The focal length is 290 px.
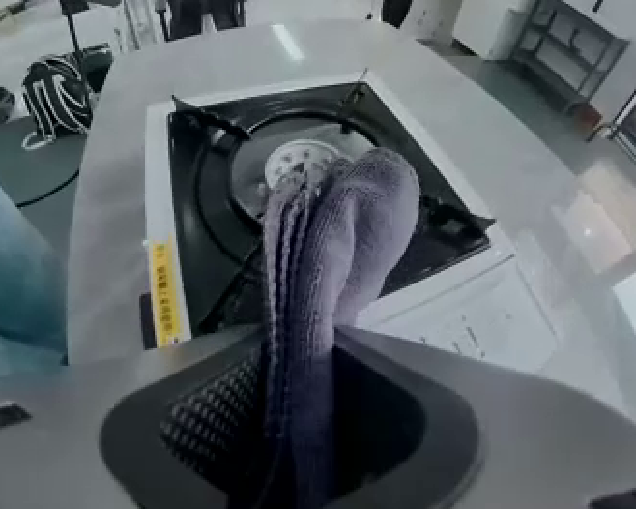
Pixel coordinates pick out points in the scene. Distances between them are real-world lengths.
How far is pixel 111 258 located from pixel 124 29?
6.628ft

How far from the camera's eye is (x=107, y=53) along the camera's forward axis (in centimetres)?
127.1

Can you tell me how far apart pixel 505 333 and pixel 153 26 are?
2850mm

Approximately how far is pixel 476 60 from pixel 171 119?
8.628ft

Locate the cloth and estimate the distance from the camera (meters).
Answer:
(329,240), 0.085 meters

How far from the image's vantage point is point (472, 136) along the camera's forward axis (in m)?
0.382

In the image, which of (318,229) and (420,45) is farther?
(420,45)

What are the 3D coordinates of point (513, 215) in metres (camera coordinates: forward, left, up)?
(0.324, -0.239, 0.038)

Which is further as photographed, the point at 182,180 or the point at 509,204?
the point at 509,204

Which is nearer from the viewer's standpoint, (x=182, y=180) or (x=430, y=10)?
(x=182, y=180)

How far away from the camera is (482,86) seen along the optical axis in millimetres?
1722

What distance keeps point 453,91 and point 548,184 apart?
0.222 metres

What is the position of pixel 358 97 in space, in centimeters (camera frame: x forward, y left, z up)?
(26.2, -4.3, 15.4)

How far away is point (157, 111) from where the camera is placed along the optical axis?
0.226 metres

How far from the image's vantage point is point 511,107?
5.389 ft

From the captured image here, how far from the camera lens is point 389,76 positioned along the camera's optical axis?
0.430m

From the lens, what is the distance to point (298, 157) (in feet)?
0.725

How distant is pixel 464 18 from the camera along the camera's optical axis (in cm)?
187.0
